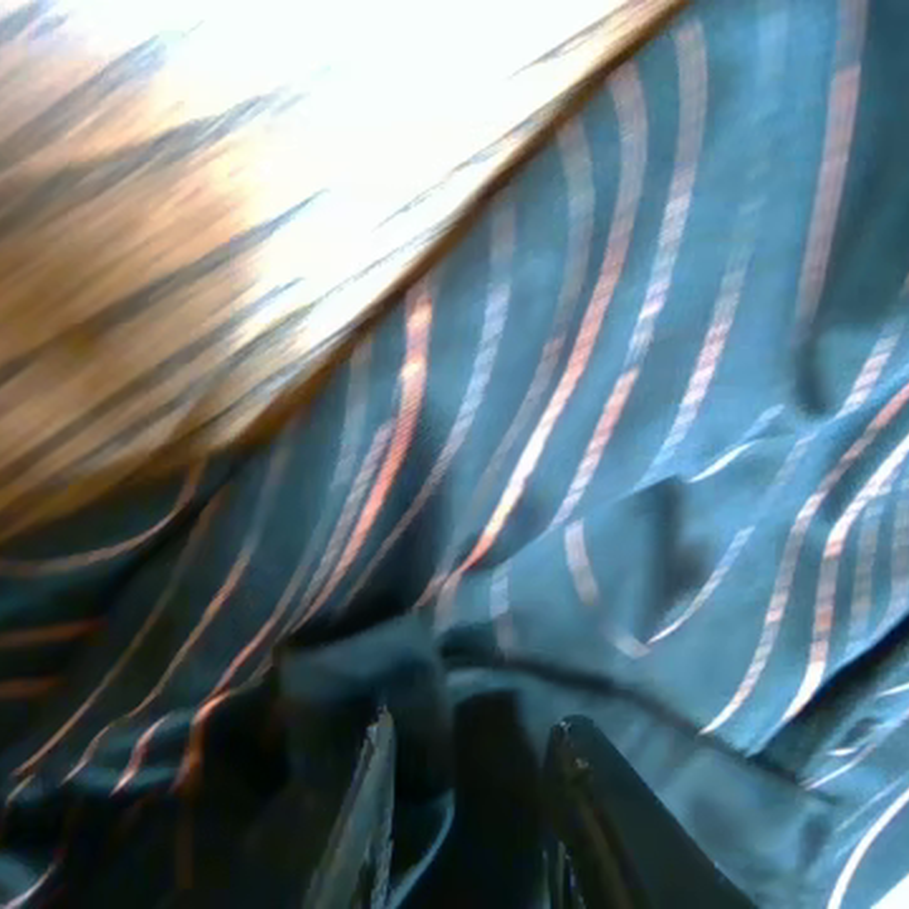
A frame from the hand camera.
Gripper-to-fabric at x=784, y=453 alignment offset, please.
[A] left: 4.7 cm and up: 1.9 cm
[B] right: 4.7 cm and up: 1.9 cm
[B] right: 4.7 cm and up: 1.9 cm
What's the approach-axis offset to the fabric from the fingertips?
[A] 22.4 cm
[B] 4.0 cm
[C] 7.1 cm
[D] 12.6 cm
[B] 4.0 cm
